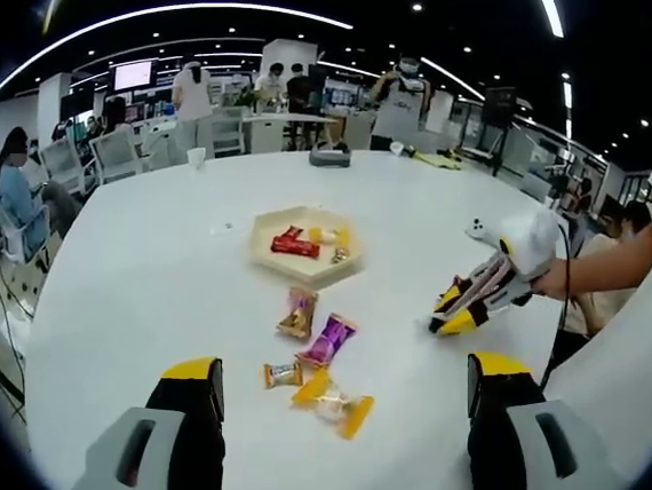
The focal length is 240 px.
(1) Estimate how far from the lens the spot at pixel [410, 401] is. (in metres) Number only.
Solution: 0.220
(2) what is distance between the spot at pixel [359, 124] and the spot at pixel [349, 381]
(in metres) Number only.
Solution: 5.136
(3) Roughly how much farther back than the spot at pixel [342, 398] is the spot at pixel [349, 324]? (in metres) Number only.
Solution: 0.092
